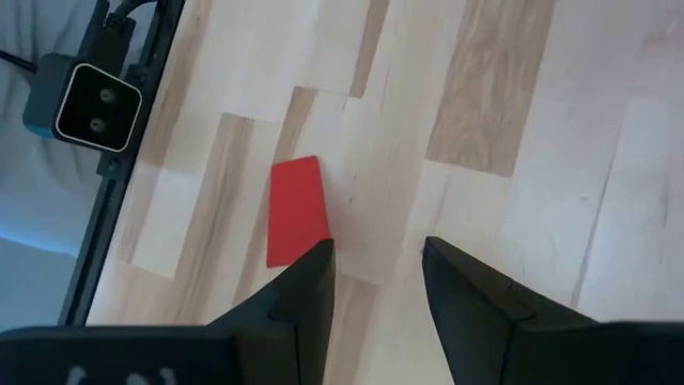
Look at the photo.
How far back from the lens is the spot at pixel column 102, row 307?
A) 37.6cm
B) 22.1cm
B) 22.1cm

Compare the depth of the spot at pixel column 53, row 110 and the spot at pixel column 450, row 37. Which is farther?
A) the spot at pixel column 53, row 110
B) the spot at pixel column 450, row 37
B) the spot at pixel column 450, row 37

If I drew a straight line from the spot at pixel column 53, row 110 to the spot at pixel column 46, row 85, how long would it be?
1.6cm

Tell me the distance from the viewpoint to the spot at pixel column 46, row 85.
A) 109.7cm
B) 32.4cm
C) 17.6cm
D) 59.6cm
C) 17.6cm

